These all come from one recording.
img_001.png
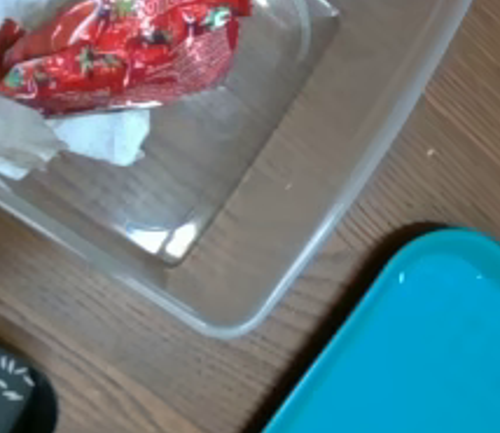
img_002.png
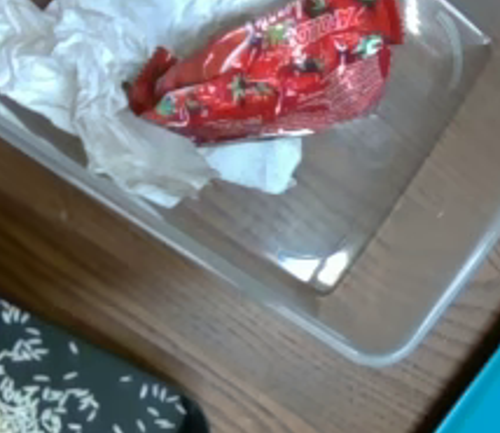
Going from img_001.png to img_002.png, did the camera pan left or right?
left

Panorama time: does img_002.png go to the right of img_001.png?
no

